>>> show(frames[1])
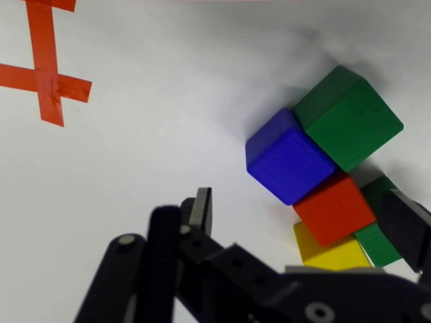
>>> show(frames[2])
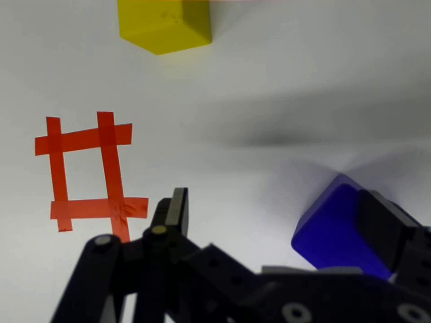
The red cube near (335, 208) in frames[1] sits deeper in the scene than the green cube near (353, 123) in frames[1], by 3.1 centimetres.
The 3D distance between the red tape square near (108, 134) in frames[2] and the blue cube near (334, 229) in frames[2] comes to 20.7 centimetres.
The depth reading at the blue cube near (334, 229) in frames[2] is 17.1 centimetres.
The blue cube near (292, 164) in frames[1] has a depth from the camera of 22.0 centimetres.
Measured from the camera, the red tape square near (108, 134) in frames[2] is 28.0 centimetres away.
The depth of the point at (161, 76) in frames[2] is 25.7 centimetres.
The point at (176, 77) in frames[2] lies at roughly 25.2 centimetres from the camera.
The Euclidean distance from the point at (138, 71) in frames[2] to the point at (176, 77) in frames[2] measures 3.7 centimetres.
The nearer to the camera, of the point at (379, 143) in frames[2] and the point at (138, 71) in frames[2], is the point at (379, 143) in frames[2].
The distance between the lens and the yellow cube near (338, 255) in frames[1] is 25.6 centimetres.
